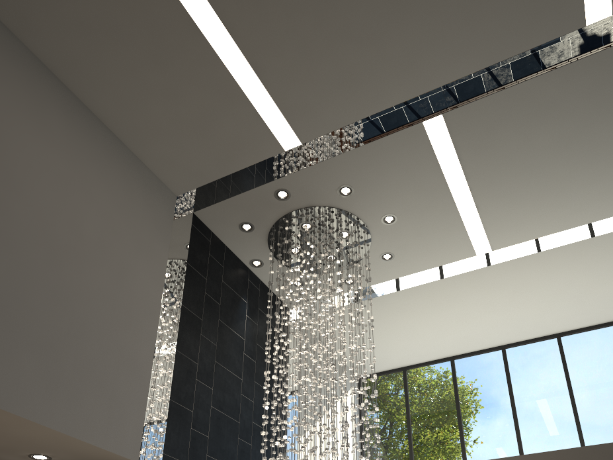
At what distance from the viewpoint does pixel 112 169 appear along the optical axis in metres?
5.92

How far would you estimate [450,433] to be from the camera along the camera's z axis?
8833 millimetres

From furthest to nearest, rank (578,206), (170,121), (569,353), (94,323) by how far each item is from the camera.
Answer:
(569,353)
(578,206)
(170,121)
(94,323)

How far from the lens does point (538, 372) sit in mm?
8807

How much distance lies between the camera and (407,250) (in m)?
7.49

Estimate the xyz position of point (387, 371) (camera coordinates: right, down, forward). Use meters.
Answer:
(1.47, 2.52, 10.07)

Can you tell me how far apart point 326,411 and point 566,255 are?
4129 mm

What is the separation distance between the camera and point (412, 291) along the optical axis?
8.18m

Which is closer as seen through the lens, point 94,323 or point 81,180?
point 94,323

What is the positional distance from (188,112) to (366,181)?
1987mm

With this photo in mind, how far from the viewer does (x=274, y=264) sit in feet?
25.4

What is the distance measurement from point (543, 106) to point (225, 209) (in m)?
3.52

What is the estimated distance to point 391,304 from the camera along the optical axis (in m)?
8.43

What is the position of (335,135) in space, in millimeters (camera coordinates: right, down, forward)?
(294, -916, 6124)

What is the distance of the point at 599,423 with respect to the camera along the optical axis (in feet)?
25.9

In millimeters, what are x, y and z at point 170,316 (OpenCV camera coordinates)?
(-1415, 884, 5897)

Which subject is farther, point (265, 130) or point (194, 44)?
point (265, 130)

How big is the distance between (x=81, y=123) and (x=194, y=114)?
1.05m

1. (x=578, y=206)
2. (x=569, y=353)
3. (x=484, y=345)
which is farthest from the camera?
(x=484, y=345)

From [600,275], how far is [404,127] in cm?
391

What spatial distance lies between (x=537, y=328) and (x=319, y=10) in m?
6.11

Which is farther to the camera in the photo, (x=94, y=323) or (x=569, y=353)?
(x=569, y=353)

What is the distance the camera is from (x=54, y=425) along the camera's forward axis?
163 inches
